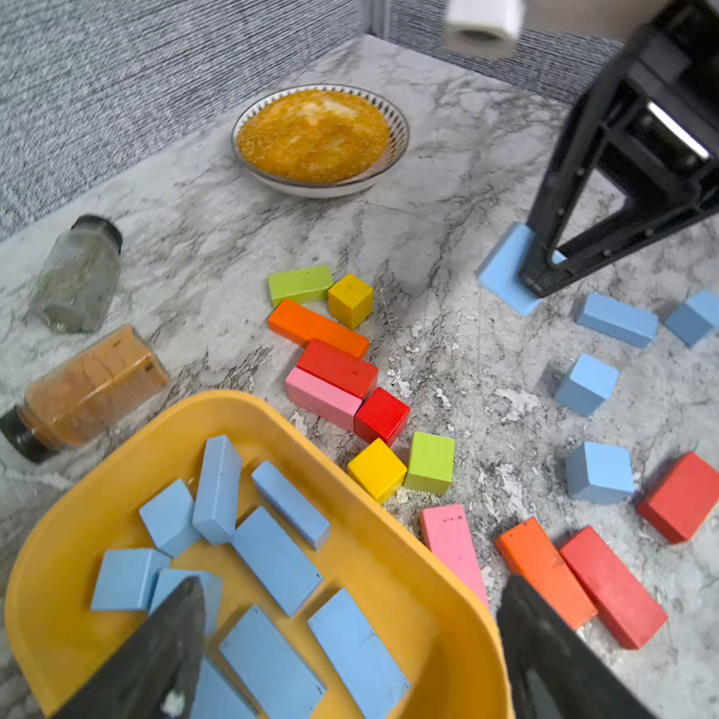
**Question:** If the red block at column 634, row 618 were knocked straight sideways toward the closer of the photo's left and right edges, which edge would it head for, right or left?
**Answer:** right

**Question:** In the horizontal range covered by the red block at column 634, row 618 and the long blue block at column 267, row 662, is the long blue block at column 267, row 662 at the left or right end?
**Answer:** left

